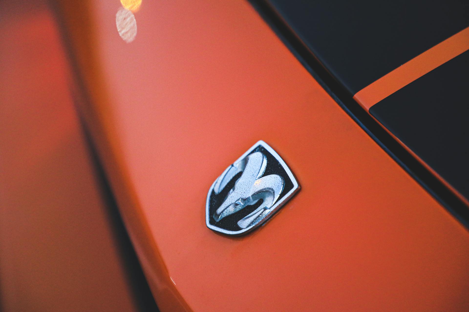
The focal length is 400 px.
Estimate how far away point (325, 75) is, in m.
0.257
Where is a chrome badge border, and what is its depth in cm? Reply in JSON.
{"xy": [275, 205], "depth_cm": 23.6}
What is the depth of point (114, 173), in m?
0.301
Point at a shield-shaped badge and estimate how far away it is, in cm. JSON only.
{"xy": [249, 191], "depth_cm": 24.7}
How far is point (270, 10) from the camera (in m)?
0.281
